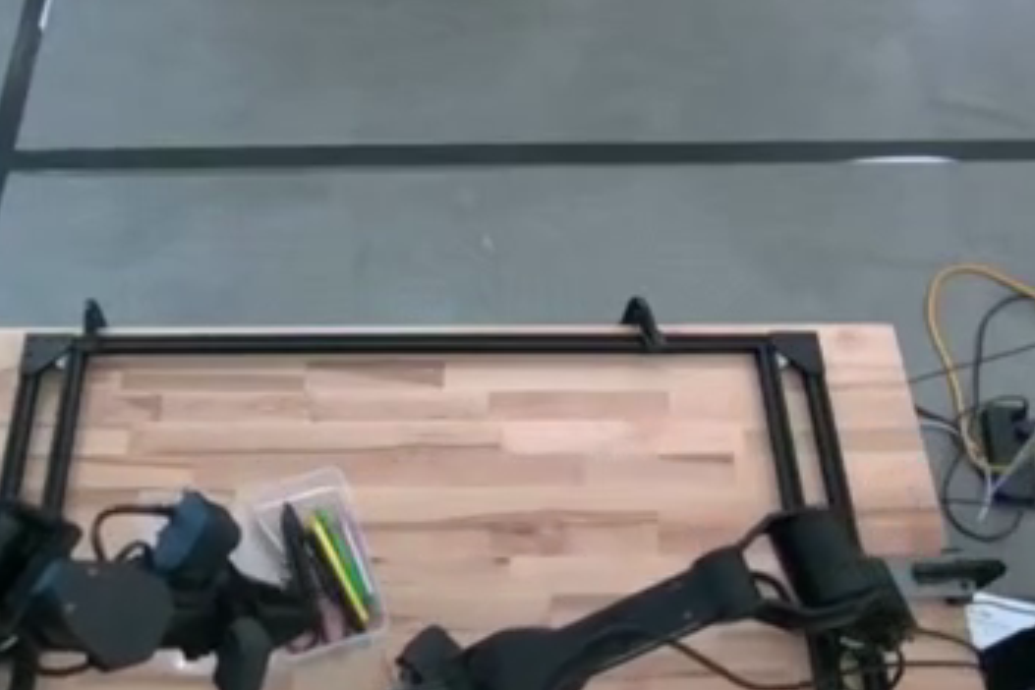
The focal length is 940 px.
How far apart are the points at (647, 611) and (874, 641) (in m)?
0.348
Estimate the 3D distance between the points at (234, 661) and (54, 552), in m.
0.131
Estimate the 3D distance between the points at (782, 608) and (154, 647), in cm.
44.3
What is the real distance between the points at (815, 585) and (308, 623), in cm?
37.4
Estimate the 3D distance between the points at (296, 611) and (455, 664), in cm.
17.4
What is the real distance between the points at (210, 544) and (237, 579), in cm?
7.7
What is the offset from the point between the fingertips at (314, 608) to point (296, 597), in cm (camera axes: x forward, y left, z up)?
-0.1, 1.4, 0.9
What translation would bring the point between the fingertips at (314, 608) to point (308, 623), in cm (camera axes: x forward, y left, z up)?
-2.1, 0.3, -0.8
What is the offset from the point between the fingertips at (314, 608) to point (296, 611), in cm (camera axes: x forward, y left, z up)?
-3.2, 1.0, 0.2
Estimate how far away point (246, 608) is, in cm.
65.2
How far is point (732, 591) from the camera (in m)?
0.669
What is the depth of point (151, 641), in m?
0.635
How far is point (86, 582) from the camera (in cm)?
54.0
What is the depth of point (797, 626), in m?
0.689
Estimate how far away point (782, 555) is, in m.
0.711
